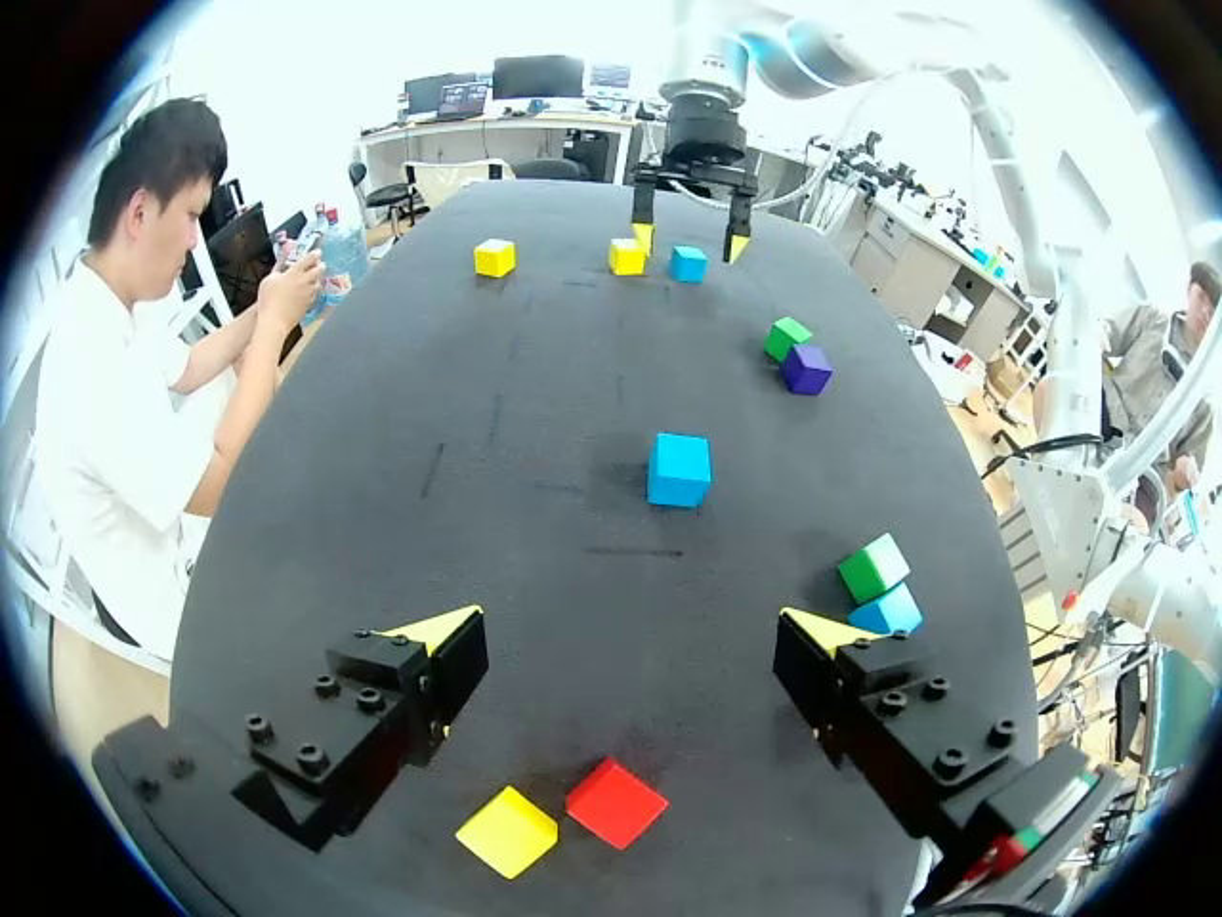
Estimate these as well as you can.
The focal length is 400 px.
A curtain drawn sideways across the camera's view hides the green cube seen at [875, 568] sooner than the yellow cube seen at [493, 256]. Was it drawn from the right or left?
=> right
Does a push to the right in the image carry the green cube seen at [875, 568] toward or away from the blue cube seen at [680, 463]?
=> away from
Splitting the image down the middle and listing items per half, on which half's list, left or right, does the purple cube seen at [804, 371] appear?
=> right
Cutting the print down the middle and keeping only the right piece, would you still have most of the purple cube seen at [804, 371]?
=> yes
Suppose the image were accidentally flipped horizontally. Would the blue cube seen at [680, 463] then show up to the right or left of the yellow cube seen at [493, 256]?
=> left
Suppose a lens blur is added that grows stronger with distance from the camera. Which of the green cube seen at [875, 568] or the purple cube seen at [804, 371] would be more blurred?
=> the purple cube
